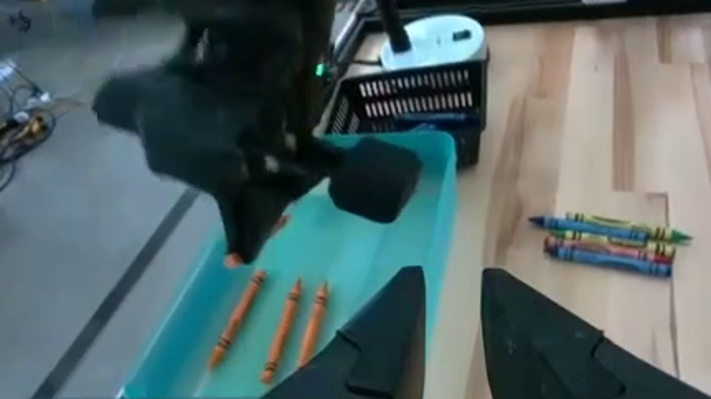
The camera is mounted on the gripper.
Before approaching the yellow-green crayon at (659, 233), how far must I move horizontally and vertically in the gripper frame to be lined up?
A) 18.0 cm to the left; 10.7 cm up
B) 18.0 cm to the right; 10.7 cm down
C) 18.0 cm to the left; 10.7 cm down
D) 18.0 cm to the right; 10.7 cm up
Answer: B)
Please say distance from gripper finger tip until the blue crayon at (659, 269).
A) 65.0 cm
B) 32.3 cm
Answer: B)
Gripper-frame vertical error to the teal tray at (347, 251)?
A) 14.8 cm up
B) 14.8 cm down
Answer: B)
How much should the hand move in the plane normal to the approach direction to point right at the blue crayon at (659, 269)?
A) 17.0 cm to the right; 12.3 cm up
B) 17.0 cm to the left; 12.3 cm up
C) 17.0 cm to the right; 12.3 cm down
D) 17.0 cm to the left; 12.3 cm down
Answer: C)
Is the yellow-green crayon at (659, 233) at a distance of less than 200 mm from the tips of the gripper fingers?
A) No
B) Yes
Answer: A)
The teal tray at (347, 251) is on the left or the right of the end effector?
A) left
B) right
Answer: A)
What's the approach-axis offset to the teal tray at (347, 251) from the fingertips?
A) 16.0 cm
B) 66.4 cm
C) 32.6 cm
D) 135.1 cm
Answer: C)
